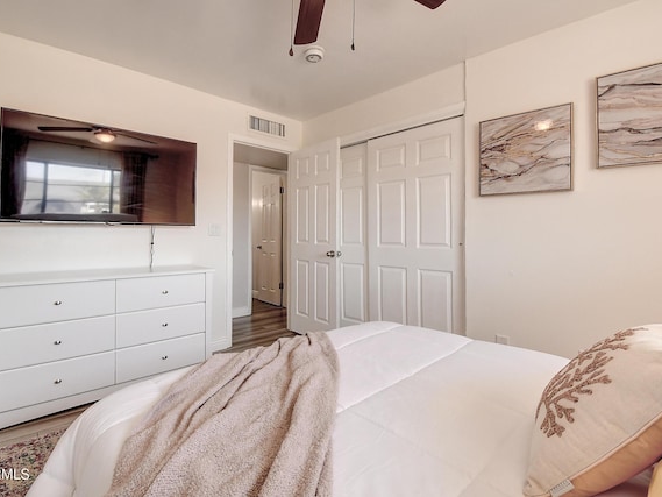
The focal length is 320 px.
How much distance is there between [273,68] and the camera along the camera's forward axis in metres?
2.67

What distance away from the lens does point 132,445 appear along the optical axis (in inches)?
30.4

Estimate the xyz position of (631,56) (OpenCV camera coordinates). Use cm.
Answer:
(177, -113, 199)

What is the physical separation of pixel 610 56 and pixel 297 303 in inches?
129

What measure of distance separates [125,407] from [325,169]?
113 inches

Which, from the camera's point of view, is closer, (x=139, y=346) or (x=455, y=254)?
(x=139, y=346)

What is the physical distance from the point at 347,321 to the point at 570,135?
8.08 feet

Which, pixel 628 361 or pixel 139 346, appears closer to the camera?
pixel 628 361

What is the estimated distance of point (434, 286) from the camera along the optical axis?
286 cm

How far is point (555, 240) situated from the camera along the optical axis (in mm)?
2238

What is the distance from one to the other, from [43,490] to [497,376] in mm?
1509

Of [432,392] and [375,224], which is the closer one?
[432,392]

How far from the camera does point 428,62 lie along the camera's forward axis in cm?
264

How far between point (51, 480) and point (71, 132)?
7.51 feet

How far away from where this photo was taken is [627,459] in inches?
24.3

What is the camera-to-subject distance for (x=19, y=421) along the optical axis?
186 centimetres

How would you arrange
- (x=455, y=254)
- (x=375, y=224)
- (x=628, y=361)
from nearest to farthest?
(x=628, y=361)
(x=455, y=254)
(x=375, y=224)

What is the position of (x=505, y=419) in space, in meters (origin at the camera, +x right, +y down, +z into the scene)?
(0.49, 0.48, 0.93)

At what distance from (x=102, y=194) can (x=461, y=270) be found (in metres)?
2.90

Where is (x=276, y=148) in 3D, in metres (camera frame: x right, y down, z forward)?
(-0.64, -1.16, 3.73)

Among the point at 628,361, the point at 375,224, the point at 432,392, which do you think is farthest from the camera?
the point at 375,224

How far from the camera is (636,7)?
1.97m

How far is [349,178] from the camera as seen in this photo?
11.5 feet
